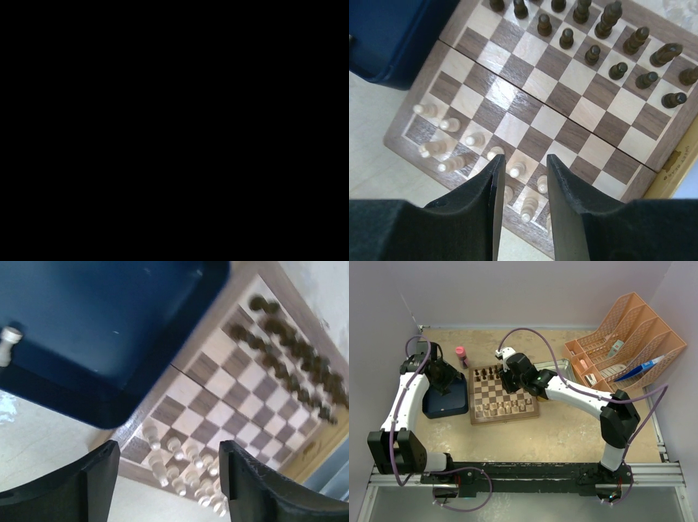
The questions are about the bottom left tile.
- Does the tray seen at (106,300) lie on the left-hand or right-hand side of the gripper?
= left
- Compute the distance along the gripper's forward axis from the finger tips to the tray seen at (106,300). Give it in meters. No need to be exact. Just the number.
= 0.15
